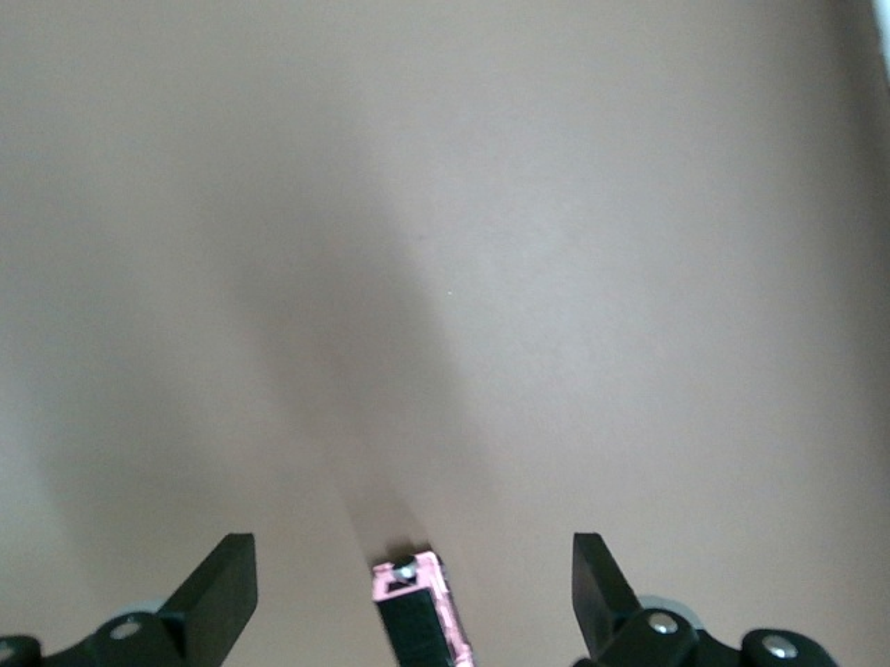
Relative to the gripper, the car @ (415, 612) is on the left.
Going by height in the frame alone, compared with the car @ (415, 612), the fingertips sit higher.
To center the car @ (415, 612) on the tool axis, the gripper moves 1.4 cm left and 14.8 cm down.
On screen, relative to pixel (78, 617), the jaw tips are higher.
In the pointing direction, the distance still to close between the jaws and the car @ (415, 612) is 20.2 cm.
